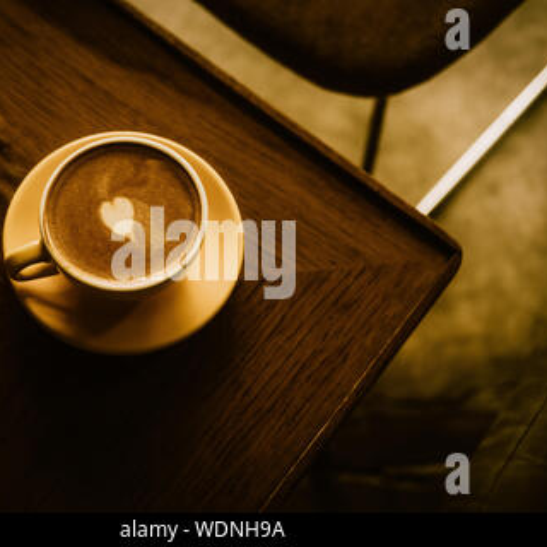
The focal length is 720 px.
The cup handle is approximately 25 millimeters in width.
Measured from the camera, the white saucer at <111, 311> is 423 millimeters away.
The width across the white ceramic cup at <52, 257> works out to 84 millimeters.
As the crow flies, the cup handle at <28, 260> to the white ceramic cup at <52, 257> is 17 millimeters.
For the coffee cup at <117, 217>, the width is 92 millimeters.
Side to side, the width of the white saucer at <111, 311> is about 136 millimeters.
The distance from the camera to the coffee crema is 417 millimeters.
The real-world width of the coffee crema is close to 88 millimeters.
